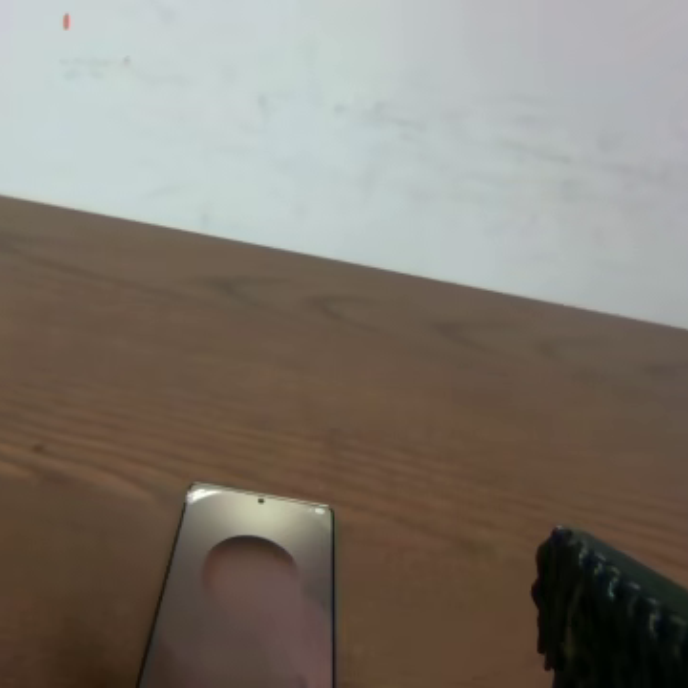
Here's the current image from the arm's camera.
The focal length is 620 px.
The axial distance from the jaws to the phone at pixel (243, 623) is 11.3 cm.
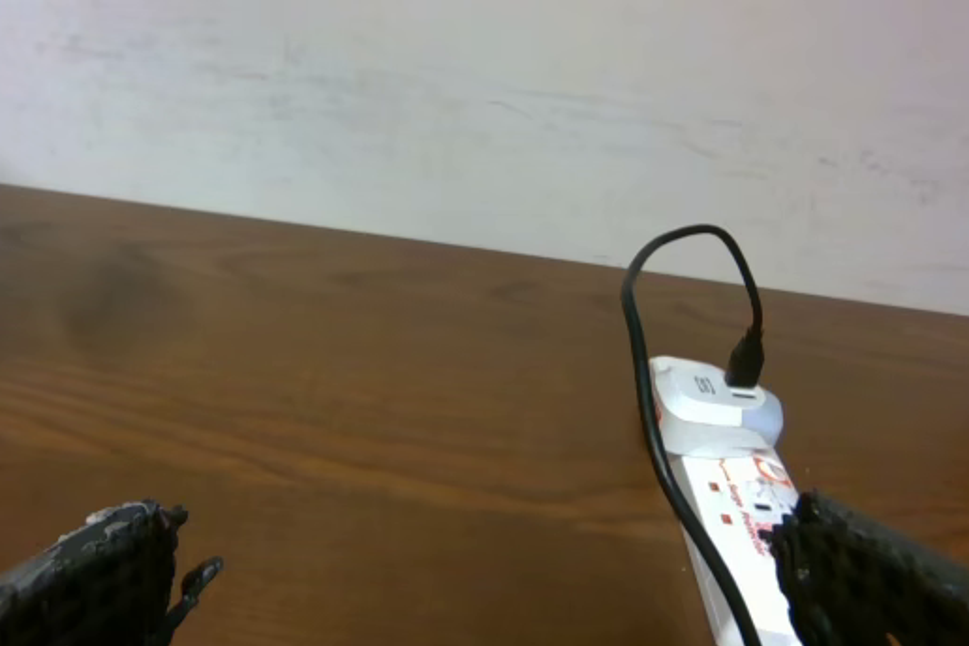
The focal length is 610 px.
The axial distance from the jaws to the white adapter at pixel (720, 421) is 21.2 cm.
